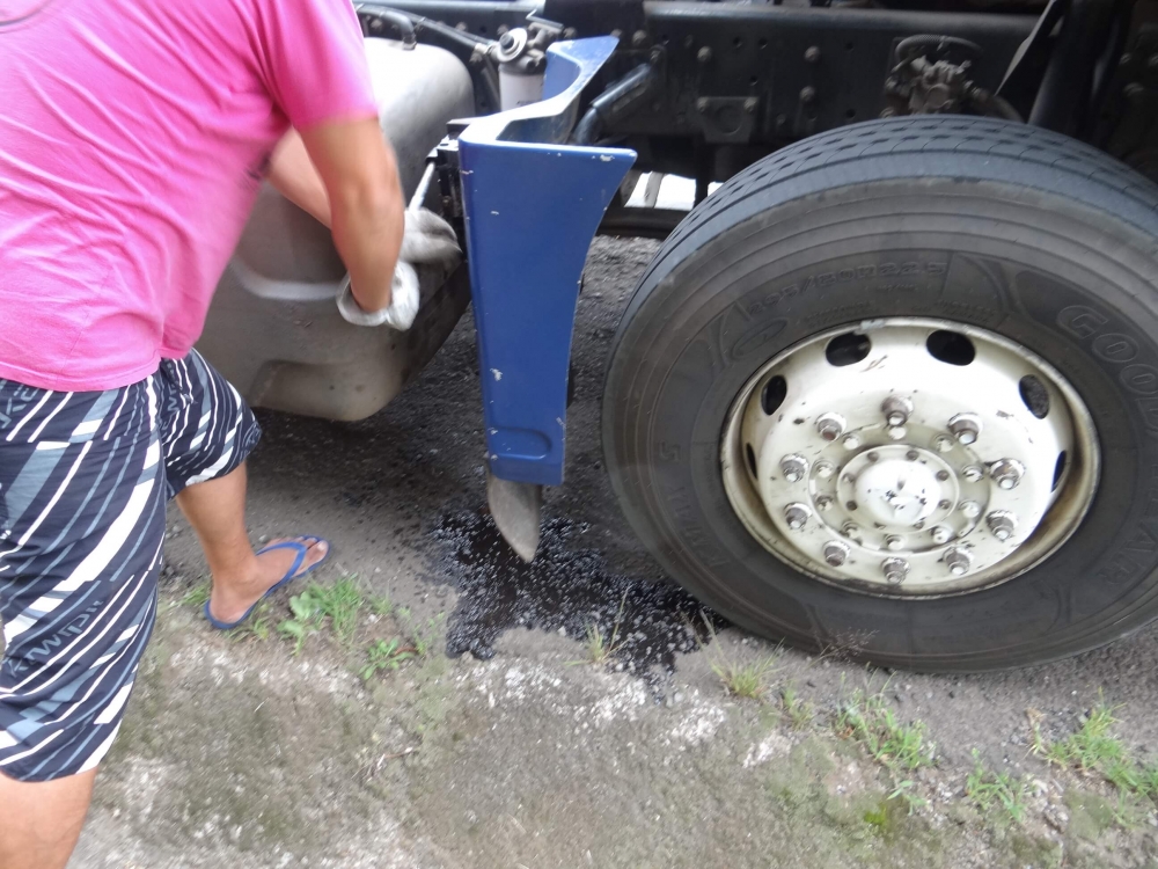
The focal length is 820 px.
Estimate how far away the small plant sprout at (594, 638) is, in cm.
196.9
